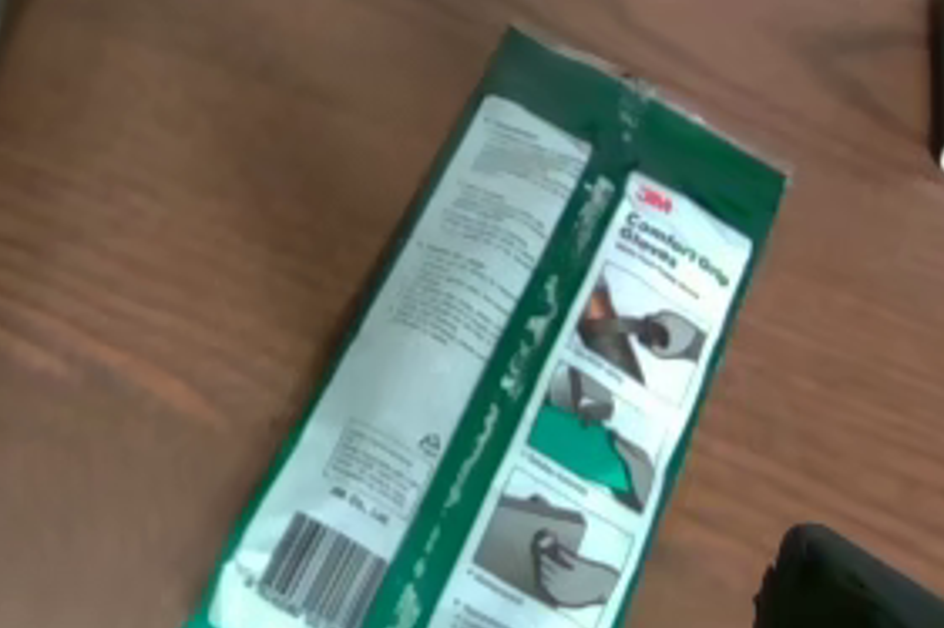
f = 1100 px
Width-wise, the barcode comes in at 3.4 cm.
